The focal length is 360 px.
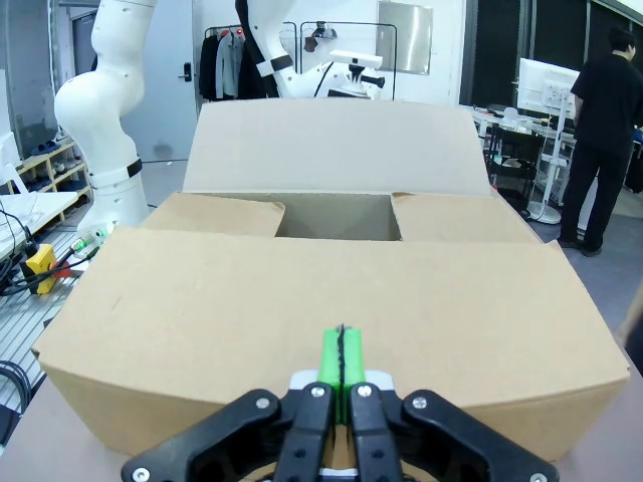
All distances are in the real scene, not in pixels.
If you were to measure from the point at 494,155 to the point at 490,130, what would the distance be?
0.201 metres

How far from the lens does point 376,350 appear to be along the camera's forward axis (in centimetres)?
17.1

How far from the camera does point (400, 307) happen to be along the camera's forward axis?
19.6 centimetres

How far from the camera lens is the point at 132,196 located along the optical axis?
649mm

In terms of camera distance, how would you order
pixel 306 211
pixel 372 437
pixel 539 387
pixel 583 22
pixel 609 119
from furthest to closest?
pixel 583 22 → pixel 609 119 → pixel 306 211 → pixel 539 387 → pixel 372 437

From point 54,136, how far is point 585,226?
4816 millimetres

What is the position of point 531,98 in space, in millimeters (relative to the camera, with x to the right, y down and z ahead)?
(1598, -1170, 2260)

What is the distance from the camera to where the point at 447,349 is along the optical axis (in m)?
0.170

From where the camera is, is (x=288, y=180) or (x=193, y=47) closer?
(x=288, y=180)

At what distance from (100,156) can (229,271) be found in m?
0.534

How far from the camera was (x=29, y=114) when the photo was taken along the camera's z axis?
2.266m

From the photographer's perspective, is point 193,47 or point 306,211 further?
point 193,47

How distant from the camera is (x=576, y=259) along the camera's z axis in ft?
6.890

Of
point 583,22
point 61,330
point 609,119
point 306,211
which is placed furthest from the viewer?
point 583,22

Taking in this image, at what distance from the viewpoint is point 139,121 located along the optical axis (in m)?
3.494

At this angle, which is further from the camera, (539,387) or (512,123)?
(512,123)

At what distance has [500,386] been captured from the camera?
150mm

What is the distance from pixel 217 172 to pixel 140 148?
4.006 meters

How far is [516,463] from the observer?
0.071 m

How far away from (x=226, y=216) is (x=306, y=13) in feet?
12.000

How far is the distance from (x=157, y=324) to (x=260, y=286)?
0.065 meters

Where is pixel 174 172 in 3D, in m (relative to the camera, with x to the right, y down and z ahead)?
(-1.527, -0.805, 3.388)

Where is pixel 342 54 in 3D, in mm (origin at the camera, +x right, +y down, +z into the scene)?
(26, -287, 470)
